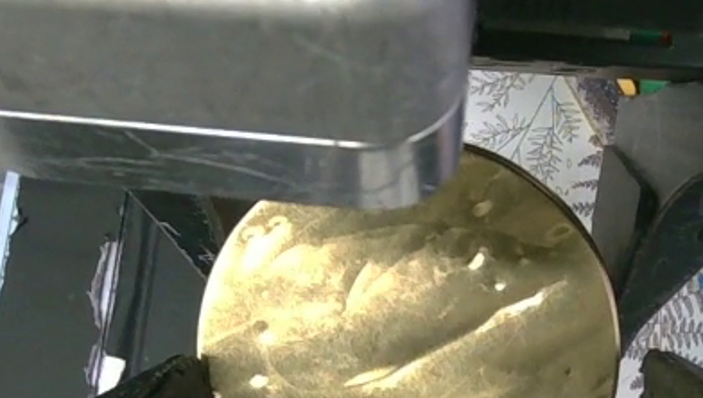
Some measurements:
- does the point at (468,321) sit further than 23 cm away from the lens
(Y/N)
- N
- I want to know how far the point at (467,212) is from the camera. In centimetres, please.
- roughly 14.8 cm
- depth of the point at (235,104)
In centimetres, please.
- roughly 5.5 cm
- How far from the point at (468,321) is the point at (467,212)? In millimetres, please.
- roughly 21 mm
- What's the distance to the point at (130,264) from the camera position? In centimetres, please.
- roughly 42.0 cm
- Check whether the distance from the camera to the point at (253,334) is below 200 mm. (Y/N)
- Y
